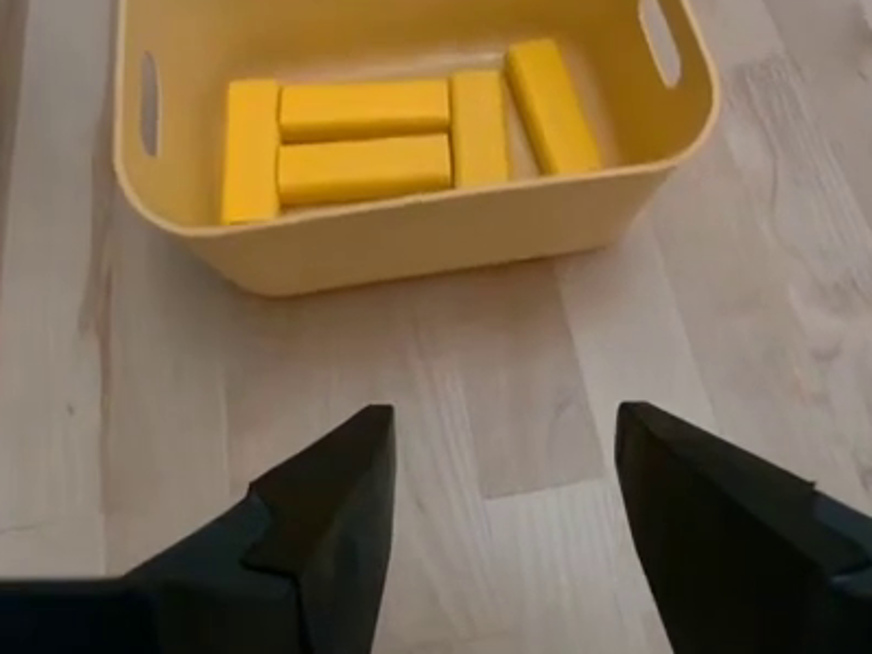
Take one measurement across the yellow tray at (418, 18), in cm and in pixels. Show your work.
Actual size: about 20.3 cm
Opposite edges: (117, 117), (715, 88)
Size in pixels = sqrt((715 - 117)^2 + (117 - 88)^2) = 599 px
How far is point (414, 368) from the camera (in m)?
0.280
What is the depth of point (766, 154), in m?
0.318
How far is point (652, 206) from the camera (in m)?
0.308
